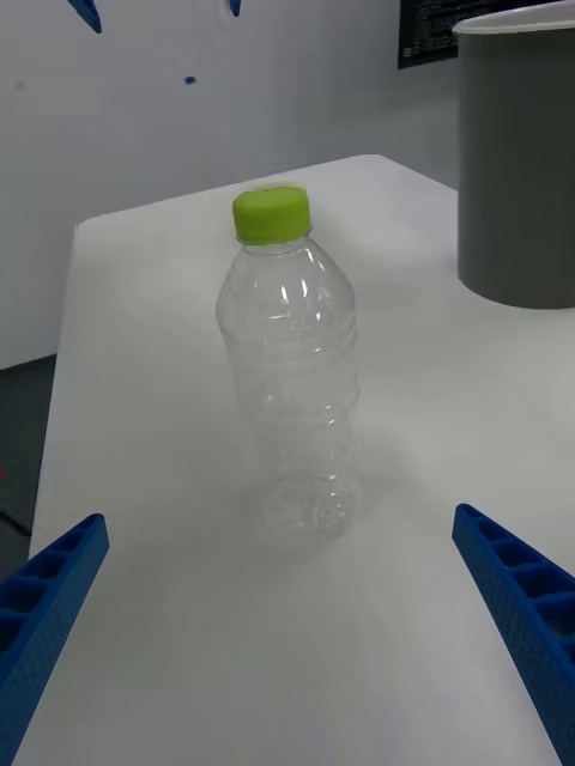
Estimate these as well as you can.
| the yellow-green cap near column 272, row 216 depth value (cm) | 18.0 |
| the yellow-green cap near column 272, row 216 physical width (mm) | 29 |
